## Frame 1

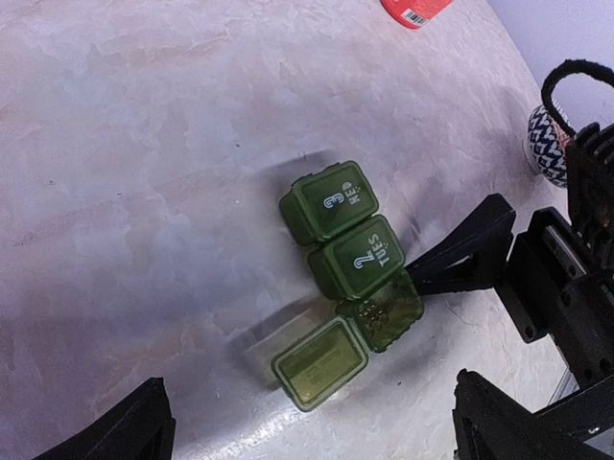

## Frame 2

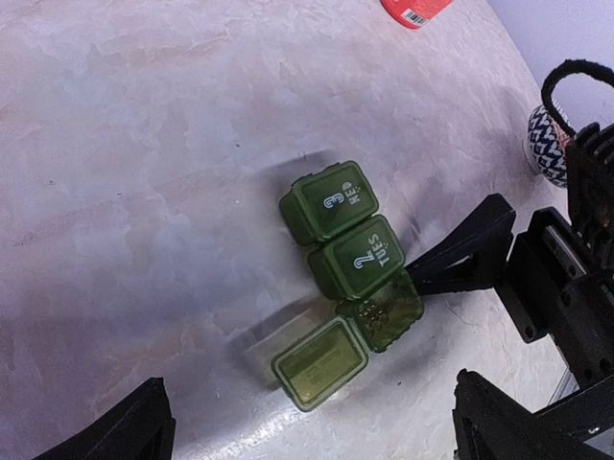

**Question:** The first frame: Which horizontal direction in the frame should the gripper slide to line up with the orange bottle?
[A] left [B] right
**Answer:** B

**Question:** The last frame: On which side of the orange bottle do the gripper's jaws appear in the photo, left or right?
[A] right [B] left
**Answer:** B

